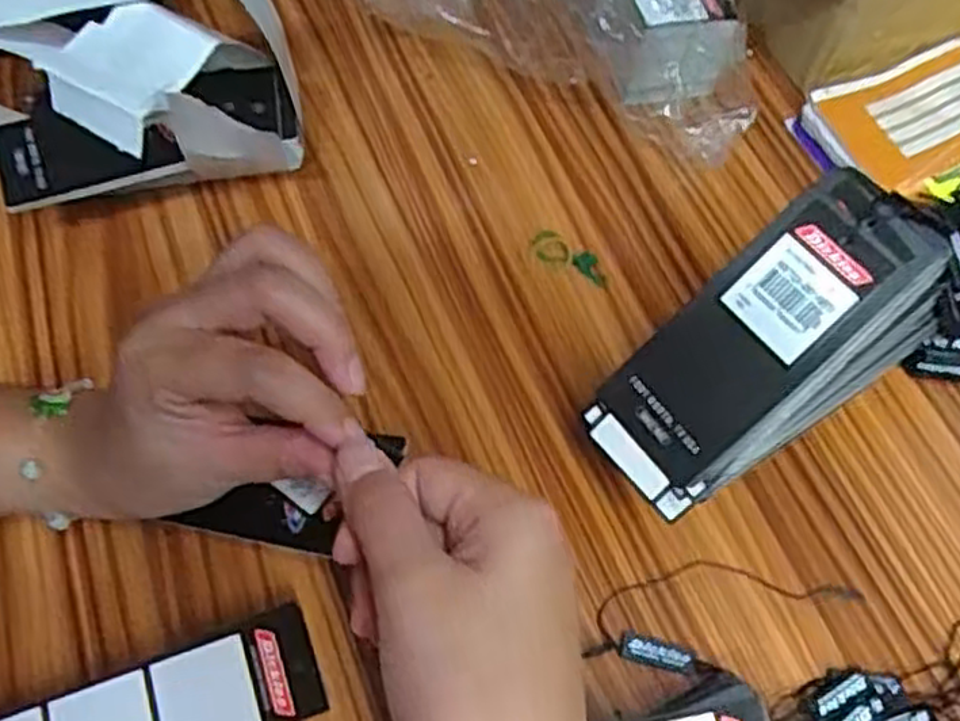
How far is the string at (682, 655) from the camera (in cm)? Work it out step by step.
Endpoints: (584, 657), (863, 596)
Actual size ≈ 11.0 cm
Apparent size = √((863 - 584)² + (657 - 596)²) = 286 px
Focal length ≈ 900 px
Depth = focal length × actual size / apparent size = 900 × 11.0 / 286 = 34.6 cm
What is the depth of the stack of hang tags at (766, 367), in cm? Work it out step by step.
Endpoints: (632, 486), (913, 219)
Actual size ≈ 14.9 cm
Apparent size = √((913 - 632)² + (486 - 219)²) = 388 px
Depth = focal length × actual size / apparent size = 900 × 14.9 / 388 = 34.6 cm
